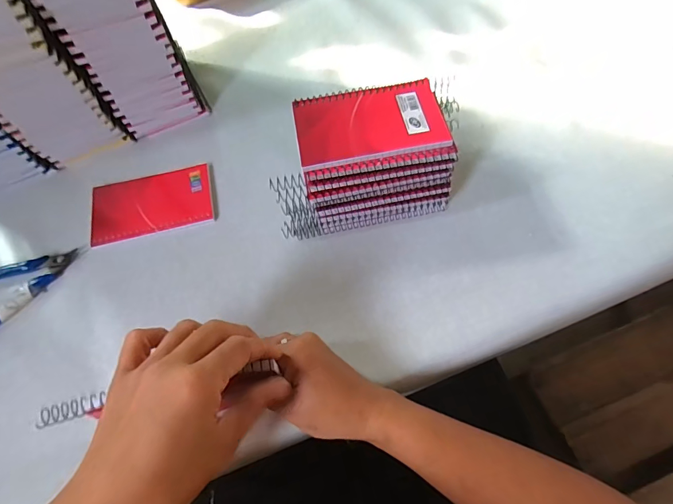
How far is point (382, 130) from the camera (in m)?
0.34
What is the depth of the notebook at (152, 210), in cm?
43.0
